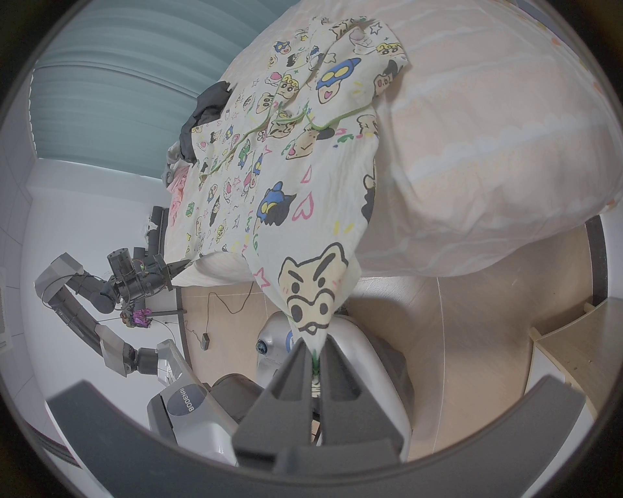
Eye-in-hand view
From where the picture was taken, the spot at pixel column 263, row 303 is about 90 centimeters away.
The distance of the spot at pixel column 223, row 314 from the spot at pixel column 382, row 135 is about 147 centimeters.
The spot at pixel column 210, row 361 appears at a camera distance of 140 centimeters.
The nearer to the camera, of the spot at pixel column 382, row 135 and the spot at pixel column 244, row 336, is the spot at pixel column 382, row 135.
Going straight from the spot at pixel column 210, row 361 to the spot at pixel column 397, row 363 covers 187 centimeters.
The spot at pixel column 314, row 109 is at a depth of 13 centimeters.
